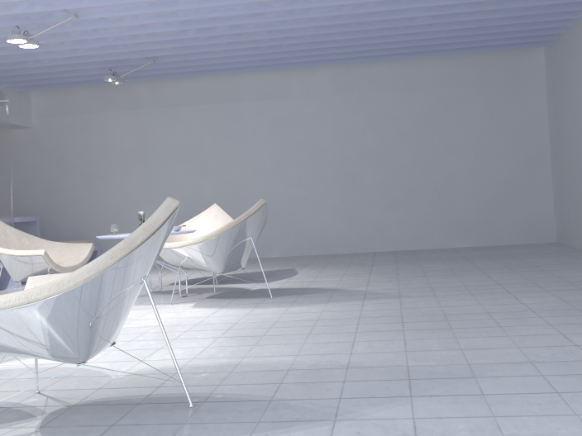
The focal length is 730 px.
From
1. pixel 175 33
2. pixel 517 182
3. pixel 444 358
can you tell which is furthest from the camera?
pixel 517 182

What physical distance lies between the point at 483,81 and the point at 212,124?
3648 millimetres

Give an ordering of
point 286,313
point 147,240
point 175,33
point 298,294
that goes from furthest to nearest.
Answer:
point 175,33 → point 298,294 → point 286,313 → point 147,240

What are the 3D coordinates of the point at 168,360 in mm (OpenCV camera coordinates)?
(-582, 675, 3495)

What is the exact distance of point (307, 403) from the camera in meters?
2.60

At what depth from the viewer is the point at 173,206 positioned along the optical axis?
2609mm

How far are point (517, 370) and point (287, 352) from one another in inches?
43.5

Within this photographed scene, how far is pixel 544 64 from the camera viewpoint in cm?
939

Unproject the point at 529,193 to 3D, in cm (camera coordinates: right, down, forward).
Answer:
(308, -32, 945)

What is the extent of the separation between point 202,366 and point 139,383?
0.35 metres

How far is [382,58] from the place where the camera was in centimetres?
921

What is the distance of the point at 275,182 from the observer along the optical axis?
32.4ft

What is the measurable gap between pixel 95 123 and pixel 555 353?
8.26 m

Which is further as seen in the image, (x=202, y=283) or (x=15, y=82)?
(x=15, y=82)

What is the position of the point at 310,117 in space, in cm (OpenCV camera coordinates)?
(26, -135, 980)

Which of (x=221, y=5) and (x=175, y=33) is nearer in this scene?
(x=221, y=5)

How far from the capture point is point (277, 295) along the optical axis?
18.8 feet

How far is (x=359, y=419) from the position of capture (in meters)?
2.38

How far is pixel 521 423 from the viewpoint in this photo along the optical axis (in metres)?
2.23

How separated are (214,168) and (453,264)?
3.95 metres

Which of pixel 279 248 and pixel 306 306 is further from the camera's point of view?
pixel 279 248

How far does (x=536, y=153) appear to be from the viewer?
9.43 meters

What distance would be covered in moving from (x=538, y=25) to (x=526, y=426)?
6.66 m
